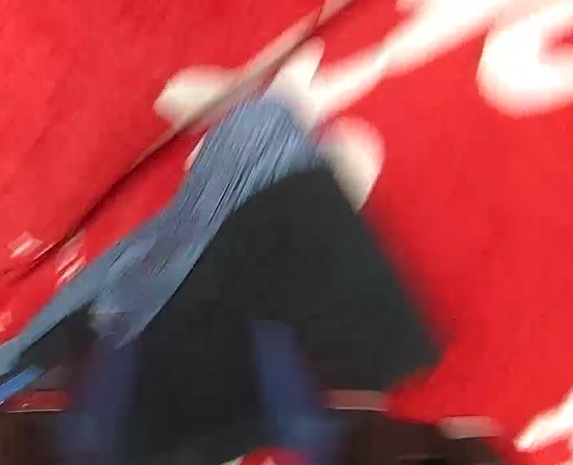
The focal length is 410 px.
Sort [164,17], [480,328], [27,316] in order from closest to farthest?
[480,328] < [164,17] < [27,316]

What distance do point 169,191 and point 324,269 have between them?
0.487 ft

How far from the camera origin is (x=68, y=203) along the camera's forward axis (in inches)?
12.71

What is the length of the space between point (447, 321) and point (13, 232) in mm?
388

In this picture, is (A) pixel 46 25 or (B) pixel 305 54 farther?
(B) pixel 305 54

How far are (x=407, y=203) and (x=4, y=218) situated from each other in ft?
1.145

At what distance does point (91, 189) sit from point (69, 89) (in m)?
0.114

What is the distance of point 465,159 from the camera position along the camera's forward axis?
0.575 ft

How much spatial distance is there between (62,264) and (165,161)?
0.172 metres

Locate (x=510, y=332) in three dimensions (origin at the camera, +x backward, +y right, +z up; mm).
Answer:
(-149, 98, -42)

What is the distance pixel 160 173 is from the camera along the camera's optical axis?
0.975 feet

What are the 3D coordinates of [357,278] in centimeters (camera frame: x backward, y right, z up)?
(-18.1, 3.3, -2.1)

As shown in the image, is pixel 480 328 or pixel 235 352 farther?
pixel 235 352

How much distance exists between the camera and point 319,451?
0.072 metres

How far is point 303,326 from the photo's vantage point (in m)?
0.190

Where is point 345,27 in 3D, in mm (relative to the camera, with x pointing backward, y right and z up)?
(-229, 43, 127)

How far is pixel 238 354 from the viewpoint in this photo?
20.7 cm

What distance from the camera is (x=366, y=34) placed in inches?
8.63

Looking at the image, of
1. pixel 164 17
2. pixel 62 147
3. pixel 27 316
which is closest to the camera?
pixel 164 17

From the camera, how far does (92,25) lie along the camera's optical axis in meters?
0.190

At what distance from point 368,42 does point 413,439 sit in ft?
0.692

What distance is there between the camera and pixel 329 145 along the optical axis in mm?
218
